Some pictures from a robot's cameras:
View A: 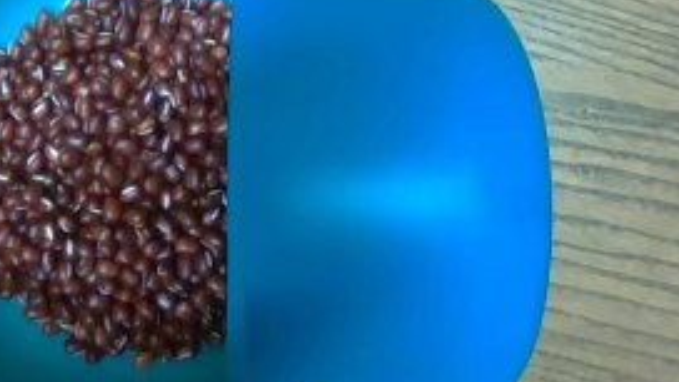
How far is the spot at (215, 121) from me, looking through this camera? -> about 24.5 centimetres
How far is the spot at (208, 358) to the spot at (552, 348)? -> about 13.3 centimetres
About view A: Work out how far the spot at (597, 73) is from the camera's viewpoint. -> about 30.9 centimetres
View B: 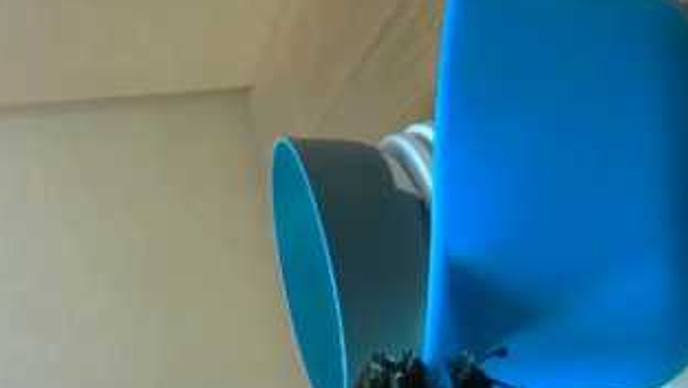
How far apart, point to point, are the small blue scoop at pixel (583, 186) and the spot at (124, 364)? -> about 111.5 centimetres
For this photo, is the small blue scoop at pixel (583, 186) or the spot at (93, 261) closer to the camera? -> the small blue scoop at pixel (583, 186)
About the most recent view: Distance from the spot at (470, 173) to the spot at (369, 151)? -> about 30.4 centimetres
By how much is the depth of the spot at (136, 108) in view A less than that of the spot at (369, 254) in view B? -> 11.5 centimetres
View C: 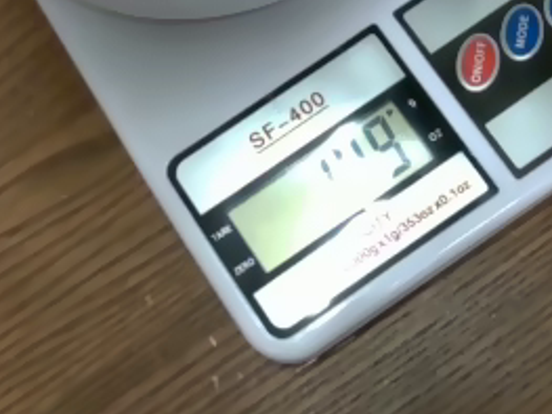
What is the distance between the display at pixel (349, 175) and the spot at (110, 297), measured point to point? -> about 7.9 centimetres
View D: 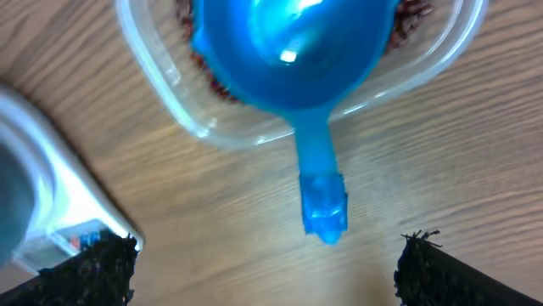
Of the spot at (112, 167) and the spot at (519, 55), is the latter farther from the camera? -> no
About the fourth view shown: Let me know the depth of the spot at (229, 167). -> about 24.9 centimetres
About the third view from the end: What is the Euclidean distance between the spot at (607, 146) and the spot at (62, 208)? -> about 110.7 centimetres
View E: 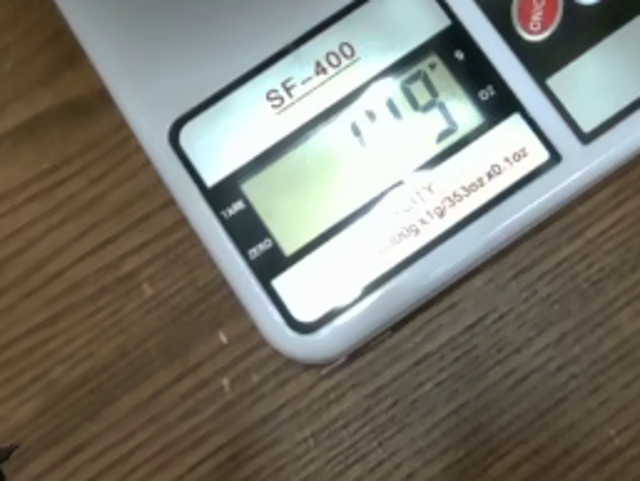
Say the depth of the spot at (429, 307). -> about 18.3 centimetres
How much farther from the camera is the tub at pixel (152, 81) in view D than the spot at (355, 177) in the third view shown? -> 4.5 centimetres
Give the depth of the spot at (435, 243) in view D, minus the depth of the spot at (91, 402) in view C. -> 6.9 centimetres
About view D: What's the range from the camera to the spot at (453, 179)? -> about 23.1 centimetres
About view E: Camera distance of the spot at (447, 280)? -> about 17.1 centimetres
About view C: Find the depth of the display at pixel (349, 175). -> about 17.6 centimetres
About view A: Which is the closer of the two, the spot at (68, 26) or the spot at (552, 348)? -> the spot at (68, 26)
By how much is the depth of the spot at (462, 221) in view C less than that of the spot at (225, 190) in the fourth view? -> 9.3 centimetres
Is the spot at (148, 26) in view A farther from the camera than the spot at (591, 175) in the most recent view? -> yes
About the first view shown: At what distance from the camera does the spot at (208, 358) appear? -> about 25.6 centimetres
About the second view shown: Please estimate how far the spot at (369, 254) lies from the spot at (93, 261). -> about 85.5 centimetres
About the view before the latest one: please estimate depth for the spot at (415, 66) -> about 19.5 centimetres
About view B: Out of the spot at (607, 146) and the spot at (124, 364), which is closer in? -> the spot at (607, 146)
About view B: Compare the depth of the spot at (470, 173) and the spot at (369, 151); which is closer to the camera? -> the spot at (470, 173)
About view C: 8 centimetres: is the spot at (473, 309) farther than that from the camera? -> yes
